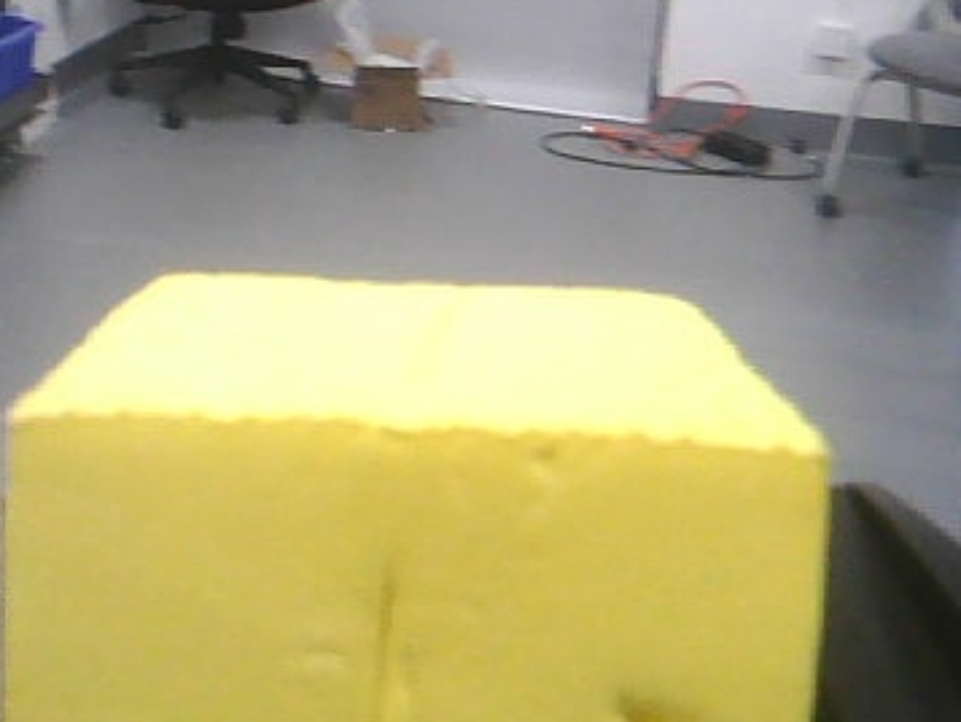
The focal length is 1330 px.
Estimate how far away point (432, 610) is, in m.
0.080
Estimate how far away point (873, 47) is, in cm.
306.0
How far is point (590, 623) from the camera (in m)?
0.081
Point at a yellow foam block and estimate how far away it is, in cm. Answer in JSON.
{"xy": [415, 585], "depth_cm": 8.0}
